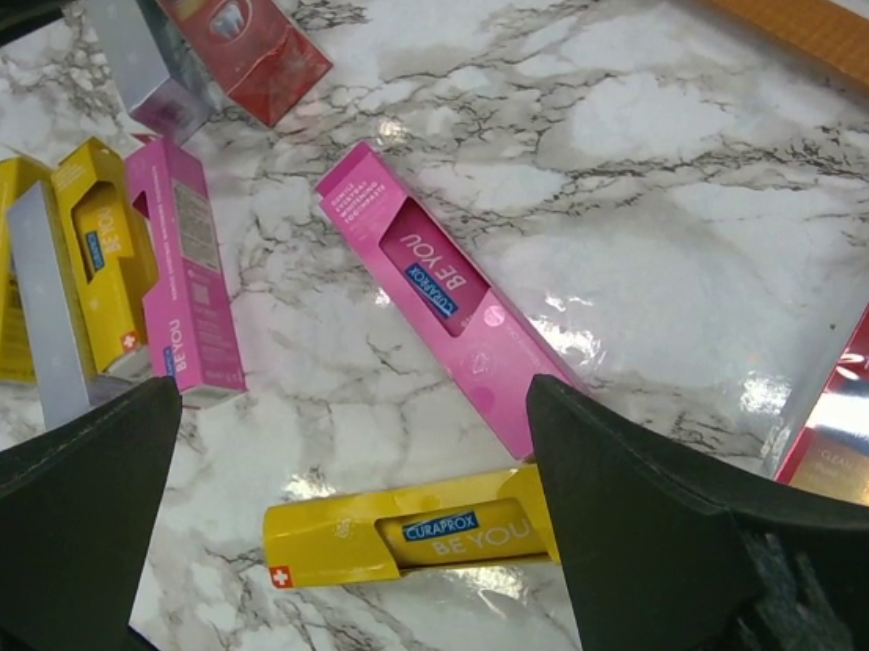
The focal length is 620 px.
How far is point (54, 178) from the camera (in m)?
0.413
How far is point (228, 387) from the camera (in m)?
0.332
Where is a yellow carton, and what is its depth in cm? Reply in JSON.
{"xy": [487, 518], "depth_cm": 24.2}
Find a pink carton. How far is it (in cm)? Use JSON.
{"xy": [484, 343], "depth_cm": 25.4}
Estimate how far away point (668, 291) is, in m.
0.258
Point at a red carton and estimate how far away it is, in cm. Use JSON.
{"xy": [256, 54], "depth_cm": 34.1}
